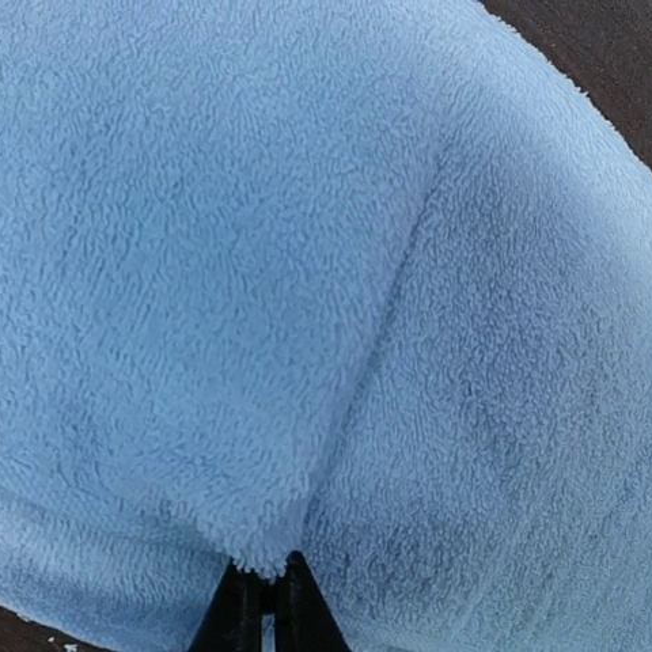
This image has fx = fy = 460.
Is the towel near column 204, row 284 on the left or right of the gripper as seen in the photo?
Left
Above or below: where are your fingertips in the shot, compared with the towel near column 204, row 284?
Below
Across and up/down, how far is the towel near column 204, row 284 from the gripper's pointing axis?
1.2 cm left / 5.8 cm up
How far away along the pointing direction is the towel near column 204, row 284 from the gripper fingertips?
2.1 cm
